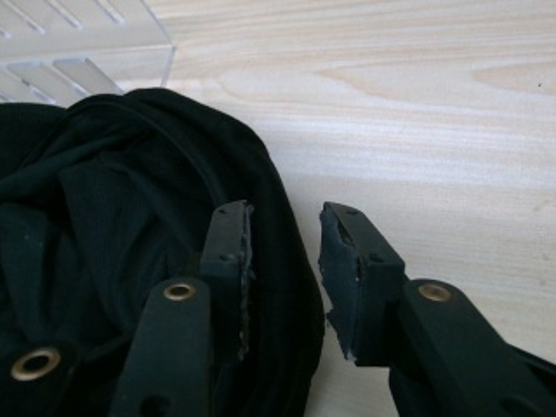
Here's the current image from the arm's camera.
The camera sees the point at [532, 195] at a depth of 189mm.
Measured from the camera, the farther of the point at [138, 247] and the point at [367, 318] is the point at [138, 247].
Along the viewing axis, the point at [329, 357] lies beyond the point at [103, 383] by 131mm.
